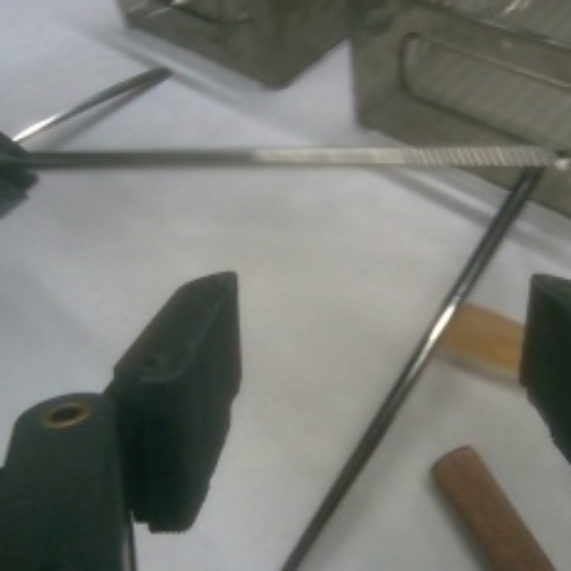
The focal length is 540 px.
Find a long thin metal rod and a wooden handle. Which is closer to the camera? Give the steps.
Long thin metal rod: pixel (510, 208), depth ≈ 22.1 cm
Wooden handle: pixel (465, 480), depth ≈ 16.5 cm
Comparison: 16.5 < 22.1
Closer to the camera: wooden handle
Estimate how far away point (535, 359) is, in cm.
9.5
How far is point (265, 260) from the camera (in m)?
0.236
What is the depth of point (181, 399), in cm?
6.8
